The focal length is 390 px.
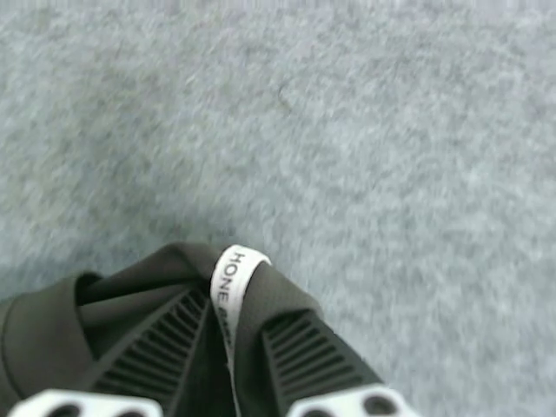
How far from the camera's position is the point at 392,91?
0.167 metres

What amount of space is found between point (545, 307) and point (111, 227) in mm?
161

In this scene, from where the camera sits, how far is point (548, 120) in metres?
0.157

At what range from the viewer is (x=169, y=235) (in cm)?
15.5

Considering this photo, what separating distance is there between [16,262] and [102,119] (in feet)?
0.226

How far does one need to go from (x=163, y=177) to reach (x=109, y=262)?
0.040m

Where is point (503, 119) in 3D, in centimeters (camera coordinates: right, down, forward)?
(9.2, -3.4, 15.9)

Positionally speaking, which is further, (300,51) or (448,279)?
(300,51)

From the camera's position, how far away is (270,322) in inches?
3.99

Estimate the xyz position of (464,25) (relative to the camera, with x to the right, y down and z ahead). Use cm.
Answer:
(8.4, -7.9, 17.5)

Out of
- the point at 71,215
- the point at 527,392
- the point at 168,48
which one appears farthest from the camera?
the point at 168,48

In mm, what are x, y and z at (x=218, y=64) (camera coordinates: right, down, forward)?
(-25, -64, 180)

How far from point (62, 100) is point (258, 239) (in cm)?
11.4

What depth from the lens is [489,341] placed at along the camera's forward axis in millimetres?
133

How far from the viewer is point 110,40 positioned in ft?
0.628

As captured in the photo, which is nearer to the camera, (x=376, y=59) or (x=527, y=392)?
(x=527, y=392)

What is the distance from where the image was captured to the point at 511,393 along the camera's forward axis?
0.417 feet

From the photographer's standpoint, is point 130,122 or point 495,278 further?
point 130,122

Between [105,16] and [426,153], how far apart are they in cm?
16.7

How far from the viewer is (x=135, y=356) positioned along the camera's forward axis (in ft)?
0.286

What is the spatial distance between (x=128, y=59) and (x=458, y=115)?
0.488 feet

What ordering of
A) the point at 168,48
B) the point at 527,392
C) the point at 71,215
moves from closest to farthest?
the point at 527,392
the point at 71,215
the point at 168,48

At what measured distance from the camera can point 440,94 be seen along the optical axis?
6.49 inches
